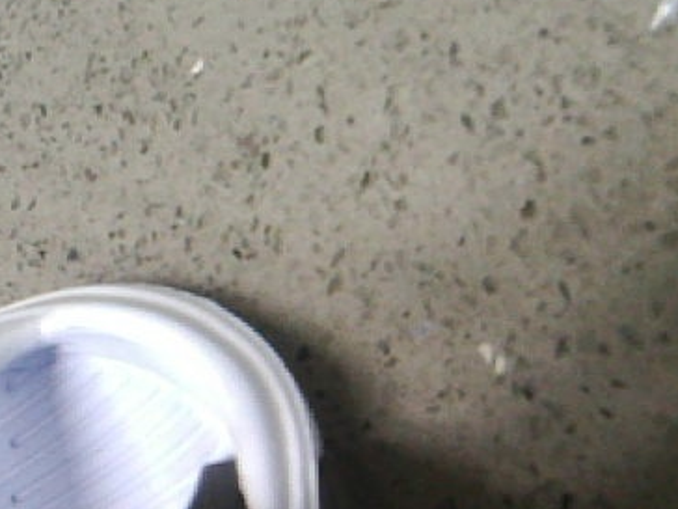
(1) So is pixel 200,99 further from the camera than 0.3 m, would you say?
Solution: no
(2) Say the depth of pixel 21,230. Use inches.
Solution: 7.1 in or so.
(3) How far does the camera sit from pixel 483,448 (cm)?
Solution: It's roughly 12.4 cm from the lens.
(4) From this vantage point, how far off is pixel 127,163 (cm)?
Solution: Maybe 17.0 cm.
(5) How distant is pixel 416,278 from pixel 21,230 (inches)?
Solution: Roughly 3.5 in.
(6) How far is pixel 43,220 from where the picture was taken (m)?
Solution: Looks like 0.177 m.
